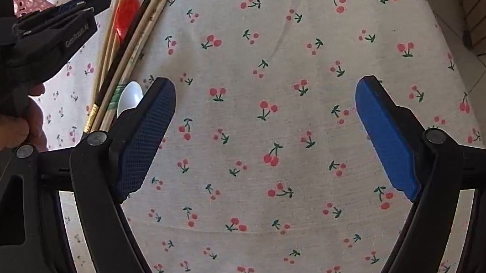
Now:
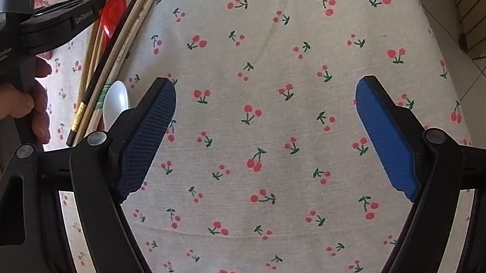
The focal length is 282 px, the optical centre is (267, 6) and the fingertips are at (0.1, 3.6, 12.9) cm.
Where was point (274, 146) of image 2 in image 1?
[290, 140]
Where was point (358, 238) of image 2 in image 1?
[376, 229]
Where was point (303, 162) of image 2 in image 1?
[320, 154]
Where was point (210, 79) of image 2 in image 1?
[226, 76]
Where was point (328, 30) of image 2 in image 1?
[340, 26]
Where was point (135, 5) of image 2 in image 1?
[148, 7]
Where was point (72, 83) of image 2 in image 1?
[84, 85]
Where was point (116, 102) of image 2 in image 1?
[130, 102]
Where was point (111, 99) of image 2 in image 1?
[125, 99]
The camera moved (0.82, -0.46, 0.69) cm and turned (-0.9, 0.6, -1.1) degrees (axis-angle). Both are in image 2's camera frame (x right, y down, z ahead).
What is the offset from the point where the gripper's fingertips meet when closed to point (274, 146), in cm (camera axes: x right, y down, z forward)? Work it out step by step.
Same point in image 1: (290, 140)
Lens distortion: too large to triangulate
Depth ~ 18.2 cm
Right of the camera ~ 0.5 cm
Down from the camera ~ 9.9 cm
From the fingertips = (right, down, depth) - fingertips = (0.5, 9.9, 18.2) - (0.1, 3.6, 12.9) = (0.4, 6.3, 5.3) cm
Between the fingers? no
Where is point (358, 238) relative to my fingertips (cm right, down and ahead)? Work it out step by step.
Same point in image 1: (376, 229)
Lens distortion: too large to triangulate
Depth ~ 13.7 cm
Right of the camera ~ 6.3 cm
Down from the camera ~ 16.0 cm
From the fingertips = (right, down, depth) - fingertips = (6.3, 16.0, 13.7) - (0.1, 3.6, 12.9) = (6.2, 12.4, 0.8) cm
Between the fingers? no
